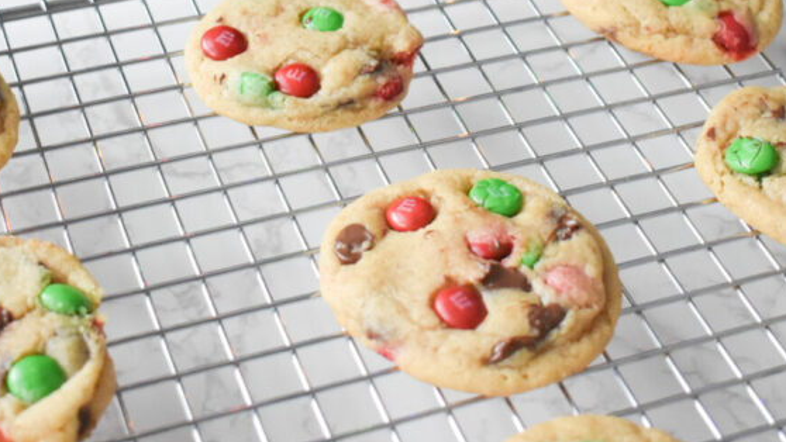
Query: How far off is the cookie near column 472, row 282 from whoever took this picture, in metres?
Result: It's about 0.390 metres away.
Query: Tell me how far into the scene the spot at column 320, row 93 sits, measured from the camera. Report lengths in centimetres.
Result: 43.0 centimetres.
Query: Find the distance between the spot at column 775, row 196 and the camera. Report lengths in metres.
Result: Close to 0.417 metres.
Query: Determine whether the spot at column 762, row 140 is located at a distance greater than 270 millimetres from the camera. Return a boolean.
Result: True
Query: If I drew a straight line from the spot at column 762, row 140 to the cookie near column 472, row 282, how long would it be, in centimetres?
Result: Close to 8.7 centimetres.
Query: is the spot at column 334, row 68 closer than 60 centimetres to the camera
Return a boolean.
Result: True
